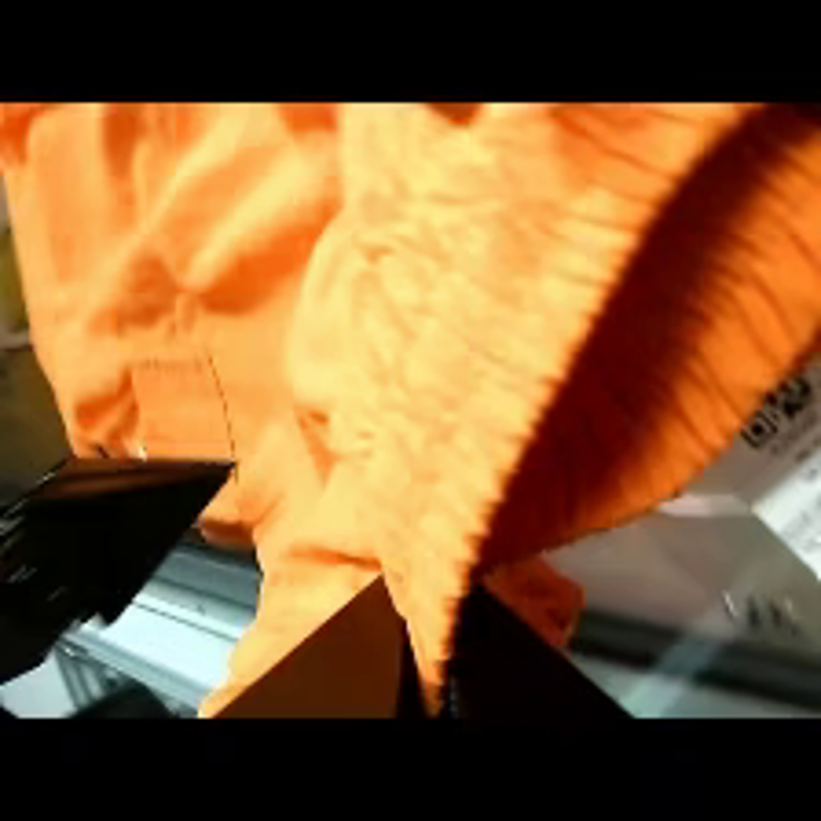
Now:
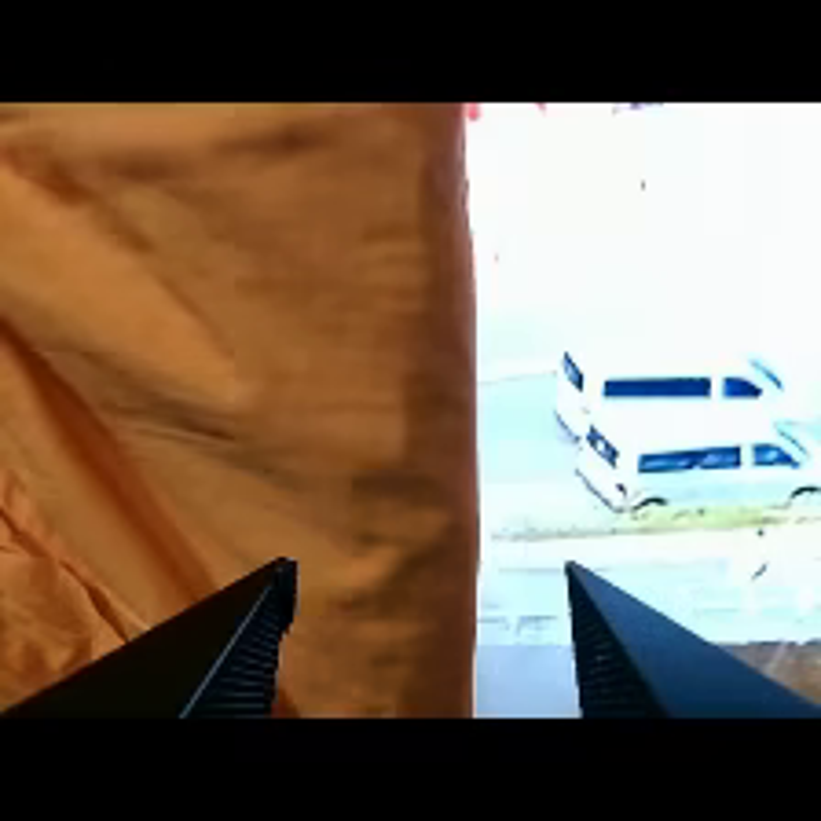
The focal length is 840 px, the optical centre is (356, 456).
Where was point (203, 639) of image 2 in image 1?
on the gripper
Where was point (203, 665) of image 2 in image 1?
on the gripper
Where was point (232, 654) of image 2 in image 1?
on the gripper
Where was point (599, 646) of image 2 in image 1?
on the gripper
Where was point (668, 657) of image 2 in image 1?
on the gripper
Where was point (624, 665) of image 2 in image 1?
on the gripper
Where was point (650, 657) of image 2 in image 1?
on the gripper
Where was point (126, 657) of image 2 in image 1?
on the gripper
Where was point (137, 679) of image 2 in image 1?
on the gripper
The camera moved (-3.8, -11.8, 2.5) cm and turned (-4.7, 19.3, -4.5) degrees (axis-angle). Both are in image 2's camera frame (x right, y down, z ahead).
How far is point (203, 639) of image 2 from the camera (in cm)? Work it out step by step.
Match in image 1: it moves with the camera, so can't triangulate
Estimated depth ~ 12.6 cm
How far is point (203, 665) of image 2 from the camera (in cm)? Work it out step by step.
Match in image 1: it moves with the camera, so can't triangulate
Estimated depth ~ 11.9 cm
